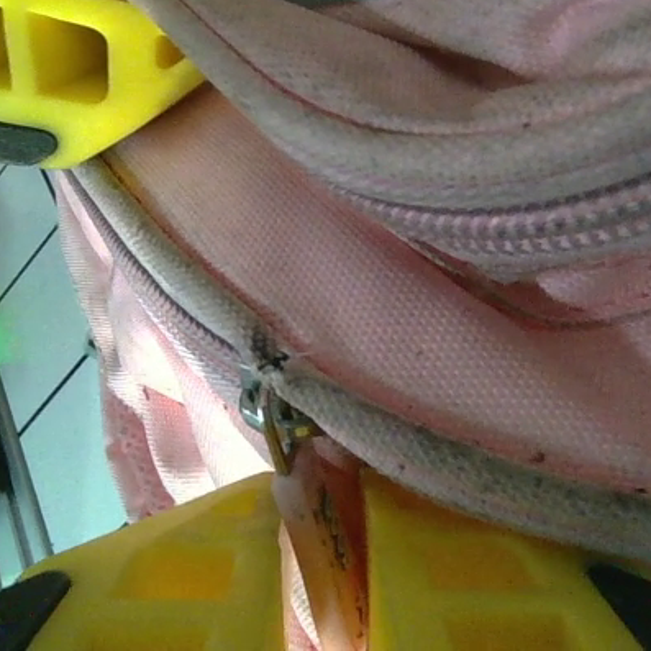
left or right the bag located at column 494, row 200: right
